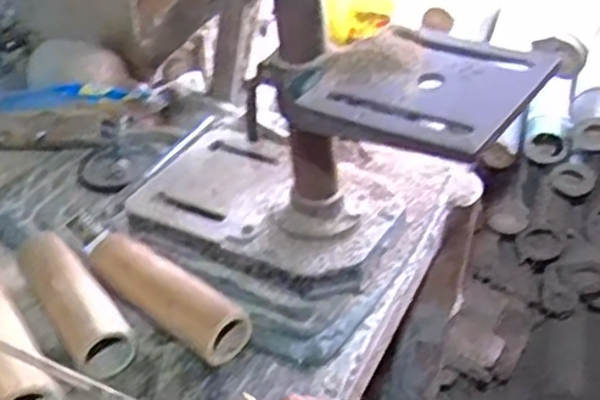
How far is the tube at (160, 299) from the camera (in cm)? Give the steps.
Opposite edges: (100, 241), (242, 349)
Real size ≈ 17.2 cm
Size in pixels = sqrt((242 - 100)^2 + (349 - 241)^2) = 178 px
Focal length ≈ 800 px
Distance from the camera = focal length * real size / size in pixels = 800 * 17.2 / 178 = 77.3 cm
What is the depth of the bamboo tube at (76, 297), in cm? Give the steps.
Opposite edges: (30, 236), (120, 371)
Real size ≈ 15.6 cm
Size in pixels = sqrt((120 - 30)^2 + (371 - 236)^2) = 162 px
Distance from the camera = focal length * real size / size in pixels = 800 * 15.6 / 162 = 77.0 cm
